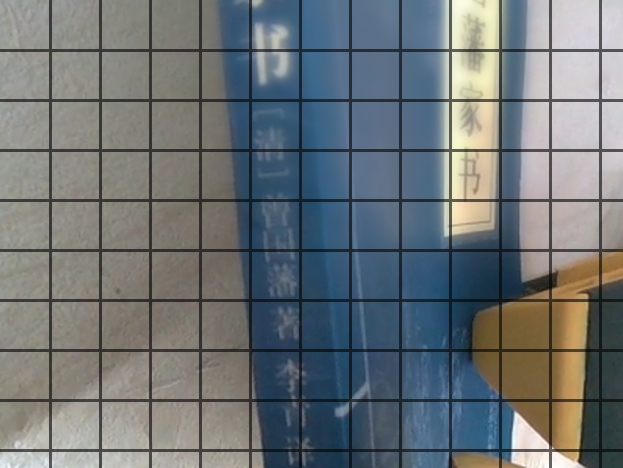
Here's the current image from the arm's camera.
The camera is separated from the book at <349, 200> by 62 mm.
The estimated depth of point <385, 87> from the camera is 74 mm.
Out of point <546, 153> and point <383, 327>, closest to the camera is point <383, 327>.
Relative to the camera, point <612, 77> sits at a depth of 205 mm.
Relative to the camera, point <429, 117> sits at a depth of 92 mm.
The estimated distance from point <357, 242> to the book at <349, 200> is 5 mm.
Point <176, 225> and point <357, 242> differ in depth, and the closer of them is point <357, 242>.
